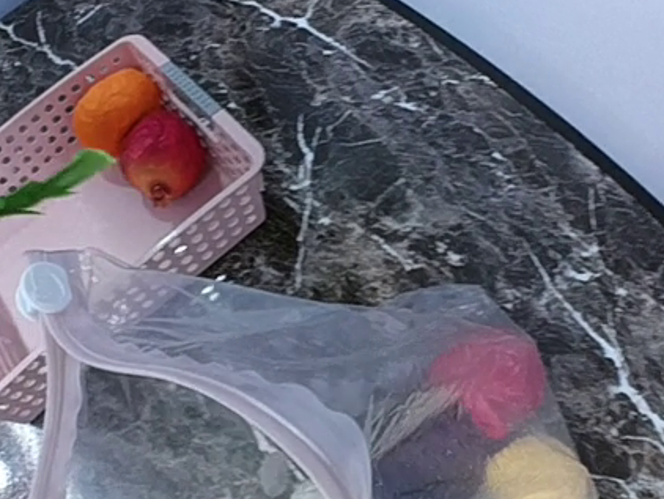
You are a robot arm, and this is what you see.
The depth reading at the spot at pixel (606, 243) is 41.7 cm.
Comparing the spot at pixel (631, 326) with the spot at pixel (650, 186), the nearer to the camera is the spot at pixel (631, 326).
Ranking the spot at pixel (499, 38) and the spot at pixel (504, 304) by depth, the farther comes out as the spot at pixel (499, 38).
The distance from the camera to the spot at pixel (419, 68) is 50.6 cm.
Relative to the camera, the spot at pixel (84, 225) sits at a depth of 44.8 cm.
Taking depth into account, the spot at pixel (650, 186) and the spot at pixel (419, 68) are 25.2 cm apart.
